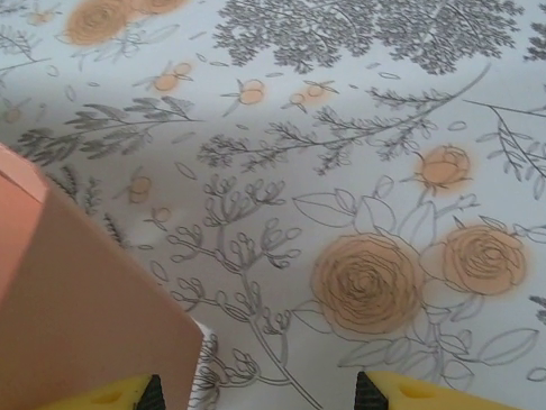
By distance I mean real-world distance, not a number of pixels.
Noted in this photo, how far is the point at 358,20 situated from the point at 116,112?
0.129 metres

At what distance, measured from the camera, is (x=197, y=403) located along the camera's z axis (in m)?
0.150

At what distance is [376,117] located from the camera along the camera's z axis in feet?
0.629

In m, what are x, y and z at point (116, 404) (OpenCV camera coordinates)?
(-0.027, 0.035, 0.073)

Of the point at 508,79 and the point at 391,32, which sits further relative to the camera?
the point at 391,32

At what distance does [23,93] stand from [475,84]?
0.233 metres

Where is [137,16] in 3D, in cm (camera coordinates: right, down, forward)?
(-7.8, -10.9, 25.4)

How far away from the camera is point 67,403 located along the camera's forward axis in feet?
0.238

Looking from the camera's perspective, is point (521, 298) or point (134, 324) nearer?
point (134, 324)

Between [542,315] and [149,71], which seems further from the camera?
[149,71]

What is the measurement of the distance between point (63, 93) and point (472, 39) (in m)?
0.207

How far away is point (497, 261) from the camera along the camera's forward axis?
15.5 centimetres

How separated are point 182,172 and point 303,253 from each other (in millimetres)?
68

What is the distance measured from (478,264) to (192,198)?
115 millimetres

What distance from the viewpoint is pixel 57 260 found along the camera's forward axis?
0.077 metres

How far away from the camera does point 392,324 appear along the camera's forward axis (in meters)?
0.151

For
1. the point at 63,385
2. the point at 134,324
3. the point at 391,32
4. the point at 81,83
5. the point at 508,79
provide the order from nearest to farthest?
the point at 63,385
the point at 134,324
the point at 508,79
the point at 391,32
the point at 81,83

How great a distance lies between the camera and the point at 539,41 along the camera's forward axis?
0.639ft

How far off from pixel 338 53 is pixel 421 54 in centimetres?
3.7

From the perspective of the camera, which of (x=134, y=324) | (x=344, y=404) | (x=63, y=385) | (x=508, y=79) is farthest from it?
(x=508, y=79)

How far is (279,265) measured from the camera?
6.63 inches

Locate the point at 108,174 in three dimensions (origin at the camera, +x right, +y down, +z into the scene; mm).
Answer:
(-78, -14, 205)

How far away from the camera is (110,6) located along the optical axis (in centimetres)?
26.4
